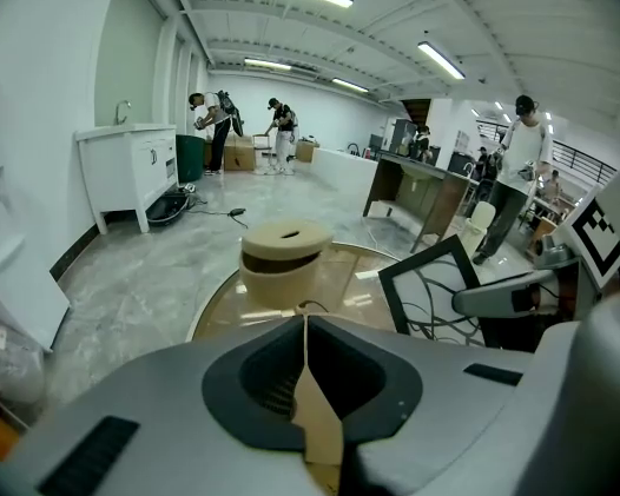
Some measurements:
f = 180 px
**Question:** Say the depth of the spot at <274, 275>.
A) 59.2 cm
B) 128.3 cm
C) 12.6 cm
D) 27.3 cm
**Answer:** D) 27.3 cm

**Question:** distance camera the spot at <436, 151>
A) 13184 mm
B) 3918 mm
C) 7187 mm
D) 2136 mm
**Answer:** B) 3918 mm

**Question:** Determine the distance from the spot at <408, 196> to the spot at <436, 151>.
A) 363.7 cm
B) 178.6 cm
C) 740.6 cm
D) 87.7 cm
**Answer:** A) 363.7 cm

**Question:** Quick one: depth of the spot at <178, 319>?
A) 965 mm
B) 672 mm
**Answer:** B) 672 mm

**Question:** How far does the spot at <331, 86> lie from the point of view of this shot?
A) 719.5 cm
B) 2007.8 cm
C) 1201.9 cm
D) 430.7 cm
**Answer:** D) 430.7 cm

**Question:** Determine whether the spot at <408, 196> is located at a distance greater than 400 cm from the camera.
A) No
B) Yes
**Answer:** A) No

